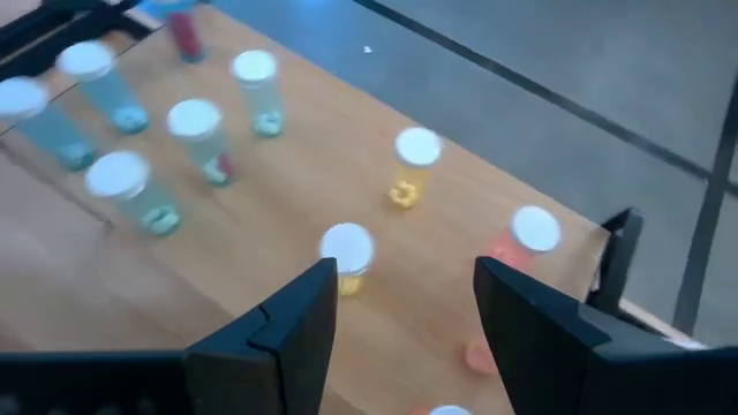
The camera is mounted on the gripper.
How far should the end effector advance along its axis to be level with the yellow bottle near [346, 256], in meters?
0.067 m
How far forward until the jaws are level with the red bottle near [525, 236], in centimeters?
8.4 cm
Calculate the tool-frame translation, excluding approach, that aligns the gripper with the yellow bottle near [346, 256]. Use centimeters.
left 2.5 cm and down 3.0 cm
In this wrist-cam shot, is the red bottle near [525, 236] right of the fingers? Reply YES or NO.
YES
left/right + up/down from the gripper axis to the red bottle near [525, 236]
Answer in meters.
right 0.068 m and down 0.028 m
